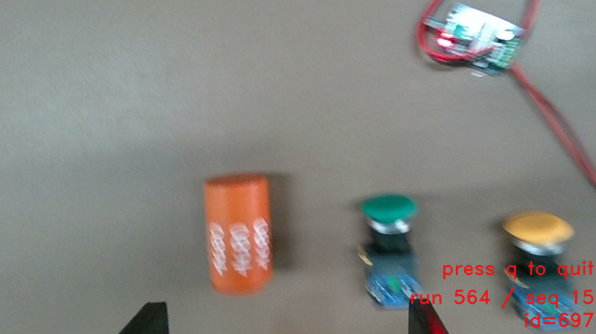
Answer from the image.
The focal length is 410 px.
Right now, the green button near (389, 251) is 0.148m from the gripper tips.
